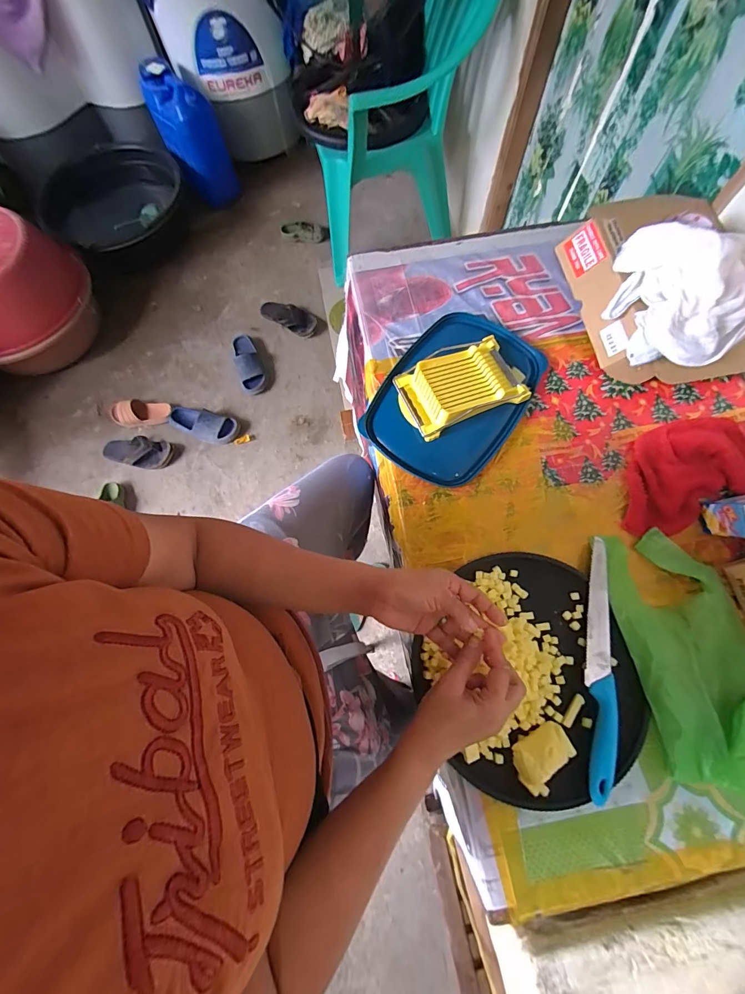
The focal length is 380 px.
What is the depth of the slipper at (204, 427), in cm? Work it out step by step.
Edge pixels: (169, 416), (239, 434)
Real span across the view ~ 26.6 cm
Span in the image = sqrt((239 - 169)**2 + (434 - 416)**2) = 72 px
Depth = focal length * real span / span in the image = 380 * 26.6 / 72 = 140.4 cm
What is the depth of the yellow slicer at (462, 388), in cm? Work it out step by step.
Edge pixels: (403, 417), (519, 370)
Real span across the view ~ 20.3 cm
Span in the image = sqrt((519 - 403)**2 + (417 - 370)**2) = 125 px
Depth = focal length * real span / span in the image = 380 * 20.3 / 125 = 61.7 cm
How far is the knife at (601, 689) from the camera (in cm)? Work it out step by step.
Edge pixels: (594, 538), (606, 802)
Real span across the view ~ 34.0 cm
Span in the image = sqrt((606 - 594)**2 + (802 - 538)**2) = 264 px
Depth = focal length * real span / span in the image = 380 * 34.0 / 264 = 48.9 cm
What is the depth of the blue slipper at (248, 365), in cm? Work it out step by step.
Edge pixels: (240, 335), (259, 394)
Real span across the view ~ 24.3 cm
Span in the image = sqrt((259 - 240)**2 + (394 - 335)**2) = 62 px
Depth = focal length * real span / span in the image = 380 * 24.3 / 62 = 148.9 cm
